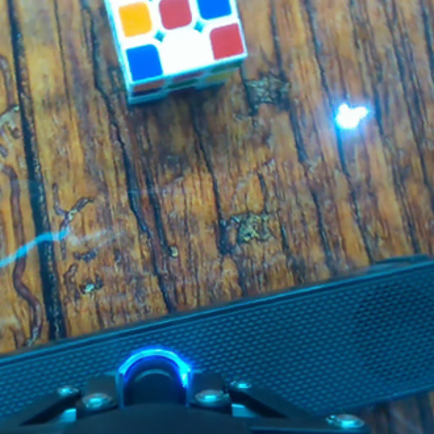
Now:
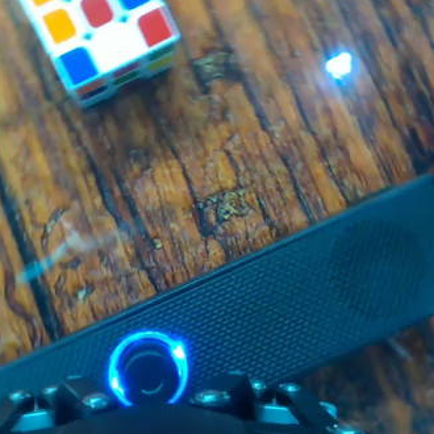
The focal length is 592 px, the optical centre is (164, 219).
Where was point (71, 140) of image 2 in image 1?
[111, 132]
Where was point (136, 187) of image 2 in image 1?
[164, 192]
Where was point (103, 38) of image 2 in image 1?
[173, 41]
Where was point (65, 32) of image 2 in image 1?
[138, 27]
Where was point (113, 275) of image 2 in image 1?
[124, 275]
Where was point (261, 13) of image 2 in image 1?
[321, 50]
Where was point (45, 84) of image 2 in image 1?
[97, 73]
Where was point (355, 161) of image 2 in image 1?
[382, 209]
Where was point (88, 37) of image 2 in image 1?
[160, 37]
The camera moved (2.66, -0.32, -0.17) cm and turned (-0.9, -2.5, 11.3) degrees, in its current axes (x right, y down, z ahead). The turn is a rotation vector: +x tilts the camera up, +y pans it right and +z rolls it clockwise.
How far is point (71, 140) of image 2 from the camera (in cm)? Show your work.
In image 1: (111, 132)
Lens distortion: small
Without the rotation = (111, 132) rotated by (0.9, 2.5, -11.3) degrees = (120, 132)
Shift in x = 120 - 71 = 49 px
Pixels from centre = 120 - 164 = -44 px
Depth = (focal length * move right - pixels from centre * move ahead) / shift = (592 * 2.66 - (-44) * (-0.17)) / 49 = (1574.72 - 7.48) / 49 = 1567.24 / 49 = 32.0 cm
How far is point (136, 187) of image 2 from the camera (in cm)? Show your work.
In image 1: (164, 192)
Lens distortion: small
Without the rotation = (164, 192) rotated by (0.9, 2.5, -11.3) degrees = (183, 181)
Shift in x = 183 - 136 = 47 px
Pixels from centre = 183 - 164 = 19 px
Depth = (focal length * move right - pixels from centre * move ahead) / shift = (592 * 2.66 - 19 * (-0.17)) / 47 = (1574.72 - (-3.23)) / 47 = 1577.95 / 47 = 33.6 cm
